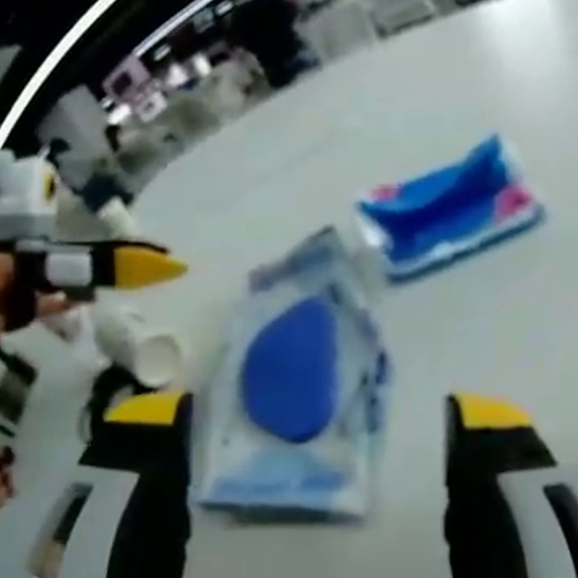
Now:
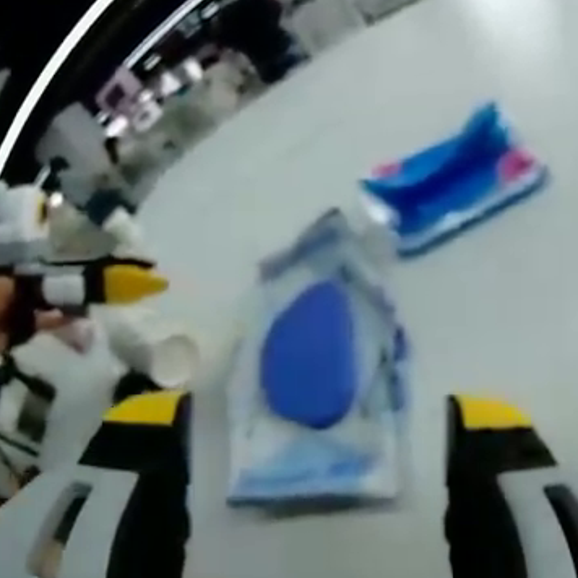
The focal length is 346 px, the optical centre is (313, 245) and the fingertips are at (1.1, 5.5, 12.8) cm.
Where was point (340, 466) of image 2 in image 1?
[313, 481]
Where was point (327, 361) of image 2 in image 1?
[308, 377]
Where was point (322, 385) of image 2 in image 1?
[302, 400]
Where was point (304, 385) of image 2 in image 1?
[284, 399]
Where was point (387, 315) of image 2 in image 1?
[371, 339]
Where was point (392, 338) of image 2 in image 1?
[374, 361]
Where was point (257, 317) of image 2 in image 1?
[243, 327]
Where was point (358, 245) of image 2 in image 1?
[349, 266]
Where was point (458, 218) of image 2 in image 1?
[451, 248]
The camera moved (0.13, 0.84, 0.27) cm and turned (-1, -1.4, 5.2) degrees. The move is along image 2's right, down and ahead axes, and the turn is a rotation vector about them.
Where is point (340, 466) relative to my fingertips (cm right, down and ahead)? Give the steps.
In image 1: (313, 481)
Lens distortion: too large to triangulate
Estimated depth ≈ 15.7 cm
Right of the camera ≈ 1.4 cm
Down from the camera ≈ 11.8 cm
Offset = (right, down, depth) − fingertips = (1.4, 11.8, 15.7) − (1.1, 5.5, 12.8) = (0.3, 6.3, 2.9) cm
Would closing now pinch that exact spot? no
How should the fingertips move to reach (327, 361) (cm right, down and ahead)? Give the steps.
In image 1: (308, 377)
Lens distortion: too large to triangulate
Estimated depth ≈ 21.0 cm
Right of the camera ≈ 0.9 cm
Down from the camera ≈ 7.3 cm
Offset = (right, down, depth) − fingertips = (0.9, 7.3, 21.0) − (1.1, 5.5, 12.8) = (-0.2, 1.8, 8.2) cm
Would closing now pinch that exact spot? no
